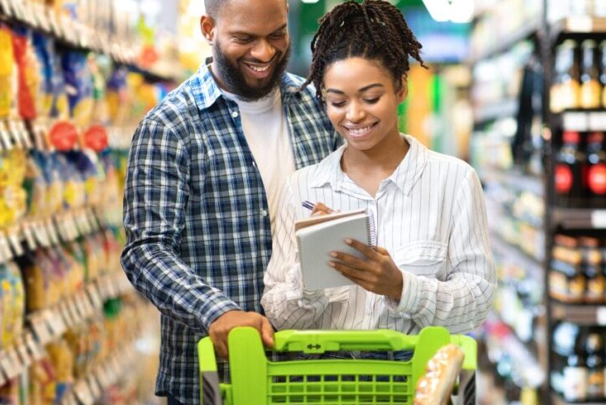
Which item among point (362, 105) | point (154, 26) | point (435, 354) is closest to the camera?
point (435, 354)

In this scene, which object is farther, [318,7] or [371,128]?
[318,7]

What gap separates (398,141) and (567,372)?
10.7ft

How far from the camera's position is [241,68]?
2309mm

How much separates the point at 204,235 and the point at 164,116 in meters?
0.27

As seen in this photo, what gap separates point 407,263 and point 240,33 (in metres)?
0.62

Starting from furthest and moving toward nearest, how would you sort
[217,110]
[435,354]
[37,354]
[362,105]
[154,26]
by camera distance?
[154,26] > [37,354] > [217,110] > [362,105] > [435,354]

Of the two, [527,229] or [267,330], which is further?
[527,229]

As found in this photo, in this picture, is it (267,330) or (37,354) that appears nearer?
(267,330)

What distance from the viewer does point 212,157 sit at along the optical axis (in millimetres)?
2369

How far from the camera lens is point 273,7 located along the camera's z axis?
7.50 feet

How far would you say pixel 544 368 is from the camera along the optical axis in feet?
18.0

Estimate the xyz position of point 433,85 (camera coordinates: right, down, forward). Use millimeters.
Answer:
(2238, -2005, 18715)

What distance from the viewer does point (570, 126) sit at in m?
4.98

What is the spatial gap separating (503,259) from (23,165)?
4745 millimetres

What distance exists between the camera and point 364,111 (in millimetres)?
2003

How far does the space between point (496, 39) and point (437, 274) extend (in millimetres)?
5652

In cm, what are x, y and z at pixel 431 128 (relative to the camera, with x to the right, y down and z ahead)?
(206, -118, 1745)

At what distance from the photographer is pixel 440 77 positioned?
1883 centimetres

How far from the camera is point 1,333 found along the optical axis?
326 centimetres

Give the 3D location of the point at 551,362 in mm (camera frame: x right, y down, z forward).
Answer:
(1232, 795, 5415)

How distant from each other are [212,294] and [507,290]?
5538 millimetres

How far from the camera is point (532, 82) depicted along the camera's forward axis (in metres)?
5.87
